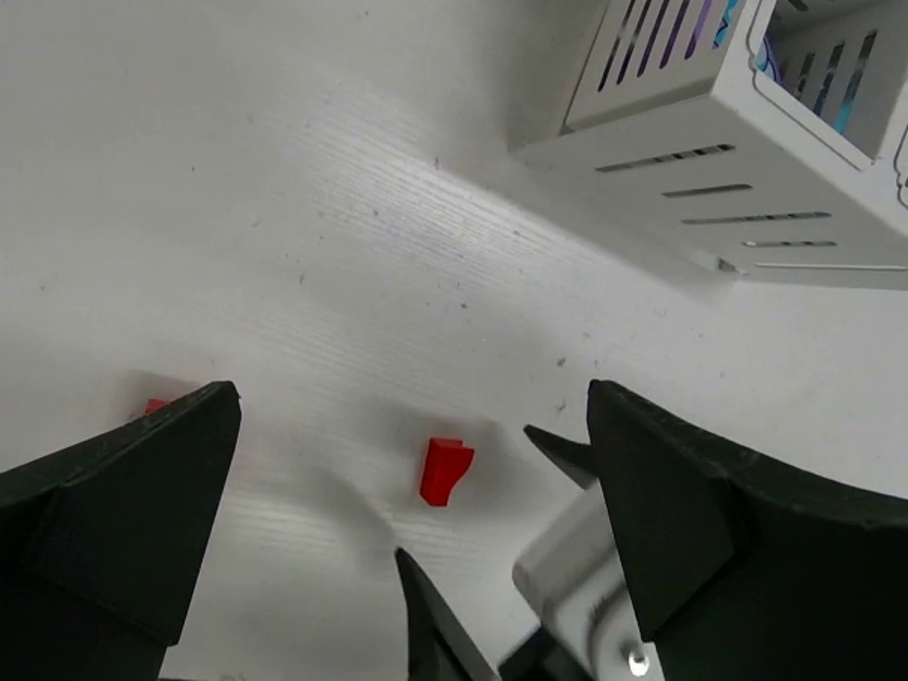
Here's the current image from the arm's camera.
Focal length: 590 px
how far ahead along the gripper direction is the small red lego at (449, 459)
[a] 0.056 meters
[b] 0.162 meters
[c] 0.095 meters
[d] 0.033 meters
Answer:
[a]
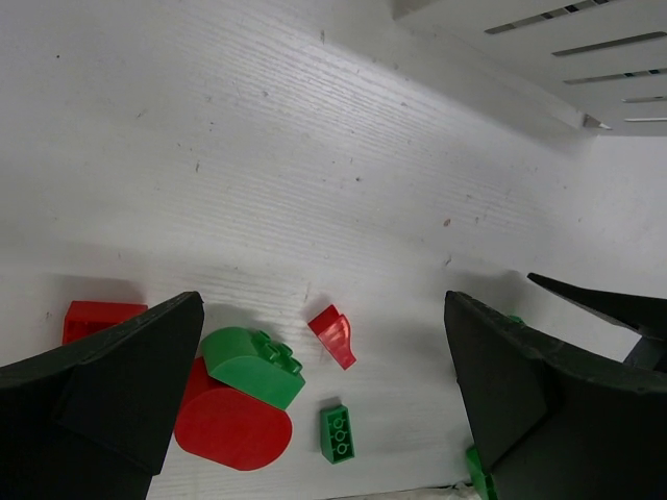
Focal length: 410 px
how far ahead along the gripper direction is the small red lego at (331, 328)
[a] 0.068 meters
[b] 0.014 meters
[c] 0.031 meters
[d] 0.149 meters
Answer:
[c]
